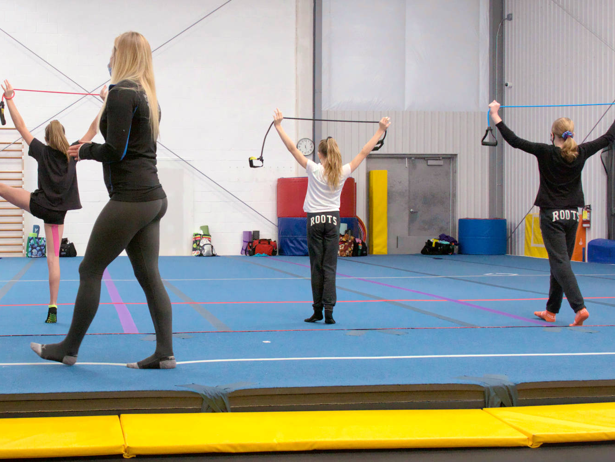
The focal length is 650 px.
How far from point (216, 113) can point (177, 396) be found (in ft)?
39.2

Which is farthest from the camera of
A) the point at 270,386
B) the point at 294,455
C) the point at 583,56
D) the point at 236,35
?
the point at 236,35

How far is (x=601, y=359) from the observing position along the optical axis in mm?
3336

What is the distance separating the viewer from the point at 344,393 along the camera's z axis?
263cm

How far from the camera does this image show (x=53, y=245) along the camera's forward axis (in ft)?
16.0

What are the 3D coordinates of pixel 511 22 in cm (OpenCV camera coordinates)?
(467, -476, 1464)

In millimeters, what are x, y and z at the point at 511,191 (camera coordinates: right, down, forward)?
(4674, -915, 14643)

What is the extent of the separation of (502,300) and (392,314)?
4.92 feet

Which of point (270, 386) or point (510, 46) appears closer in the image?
point (270, 386)

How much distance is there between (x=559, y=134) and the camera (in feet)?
14.7

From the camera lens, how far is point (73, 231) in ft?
44.2

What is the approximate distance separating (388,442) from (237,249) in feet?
39.6

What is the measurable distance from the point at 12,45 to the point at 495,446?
13527 millimetres

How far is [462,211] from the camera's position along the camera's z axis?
49.7ft

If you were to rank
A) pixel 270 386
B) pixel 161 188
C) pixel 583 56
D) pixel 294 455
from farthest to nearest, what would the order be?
pixel 583 56
pixel 161 188
pixel 270 386
pixel 294 455

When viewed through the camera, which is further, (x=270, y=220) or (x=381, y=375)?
(x=270, y=220)

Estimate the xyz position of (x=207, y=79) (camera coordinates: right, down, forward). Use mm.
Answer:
(-2122, -3226, 13975)

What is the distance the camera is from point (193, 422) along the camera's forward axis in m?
2.36

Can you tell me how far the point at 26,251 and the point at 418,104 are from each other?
29.1 feet

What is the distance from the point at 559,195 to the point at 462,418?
253cm

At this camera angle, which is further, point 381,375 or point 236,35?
point 236,35

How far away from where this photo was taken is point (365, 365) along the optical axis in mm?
3198

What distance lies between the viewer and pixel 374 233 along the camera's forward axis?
47.7 ft
